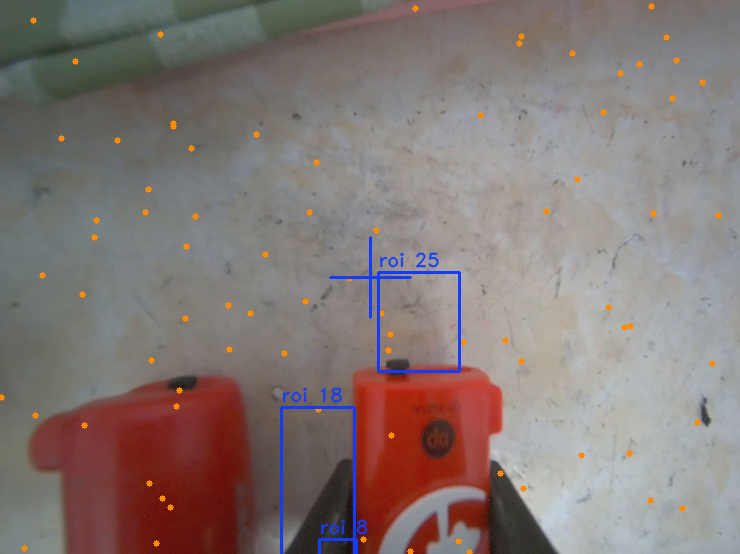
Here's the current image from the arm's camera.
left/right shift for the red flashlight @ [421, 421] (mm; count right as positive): 2
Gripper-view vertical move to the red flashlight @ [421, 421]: up
